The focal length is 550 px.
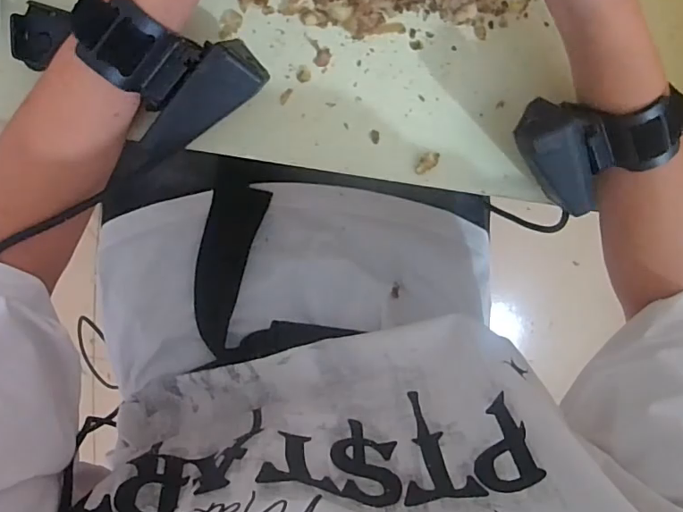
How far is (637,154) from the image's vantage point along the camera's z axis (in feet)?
0.852

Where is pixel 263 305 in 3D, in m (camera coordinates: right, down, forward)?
(-0.059, 0.038, 0.413)

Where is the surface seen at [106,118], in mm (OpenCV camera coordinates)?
(-114, -64, 243)

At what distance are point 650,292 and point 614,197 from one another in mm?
70

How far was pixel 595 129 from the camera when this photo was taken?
0.263 metres

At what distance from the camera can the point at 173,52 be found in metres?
0.237

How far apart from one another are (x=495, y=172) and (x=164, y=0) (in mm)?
212

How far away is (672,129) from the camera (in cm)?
24.7

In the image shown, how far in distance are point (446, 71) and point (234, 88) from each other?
12.7cm

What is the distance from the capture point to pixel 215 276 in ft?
1.374

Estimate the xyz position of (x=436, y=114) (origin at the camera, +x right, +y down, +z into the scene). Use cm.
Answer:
(5.5, -8.0, 30.6)

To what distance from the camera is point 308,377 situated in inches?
14.93

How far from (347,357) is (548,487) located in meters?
0.174

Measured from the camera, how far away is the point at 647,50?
8.81 inches

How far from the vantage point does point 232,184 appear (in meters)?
0.455

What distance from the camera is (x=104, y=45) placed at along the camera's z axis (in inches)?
8.29
